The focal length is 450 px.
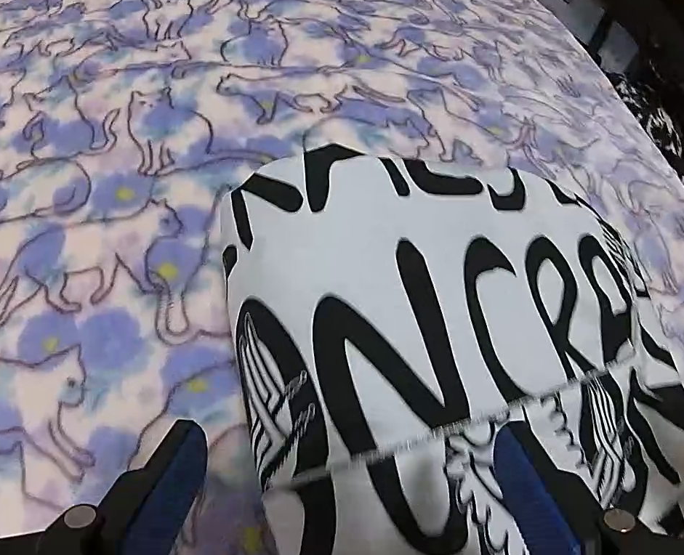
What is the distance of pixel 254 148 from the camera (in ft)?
1.198

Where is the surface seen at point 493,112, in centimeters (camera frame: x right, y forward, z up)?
(17.6, 47.9, 19.6)

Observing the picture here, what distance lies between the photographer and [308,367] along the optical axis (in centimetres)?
21.5

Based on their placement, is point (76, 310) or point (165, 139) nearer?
point (76, 310)

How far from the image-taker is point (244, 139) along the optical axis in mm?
368

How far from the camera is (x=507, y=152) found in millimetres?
445

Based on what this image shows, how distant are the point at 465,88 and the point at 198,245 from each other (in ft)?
1.213

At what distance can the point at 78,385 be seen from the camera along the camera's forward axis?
23.9cm

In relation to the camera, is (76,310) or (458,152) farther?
(458,152)

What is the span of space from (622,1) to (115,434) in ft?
4.232

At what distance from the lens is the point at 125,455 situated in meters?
0.226

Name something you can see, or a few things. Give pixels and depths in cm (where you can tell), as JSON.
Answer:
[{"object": "cat-print blanket", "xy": [71, 269], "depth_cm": 27.6}, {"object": "black-and-white lettered garment", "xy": [449, 342]}]

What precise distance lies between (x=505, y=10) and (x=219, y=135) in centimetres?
61.9

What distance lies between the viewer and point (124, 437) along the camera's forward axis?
0.232m

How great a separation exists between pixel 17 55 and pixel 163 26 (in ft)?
0.597

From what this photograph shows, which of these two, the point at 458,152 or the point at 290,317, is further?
the point at 458,152

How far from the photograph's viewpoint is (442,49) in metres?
0.527

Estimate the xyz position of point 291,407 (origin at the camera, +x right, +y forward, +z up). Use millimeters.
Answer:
(-24, 206, -62)
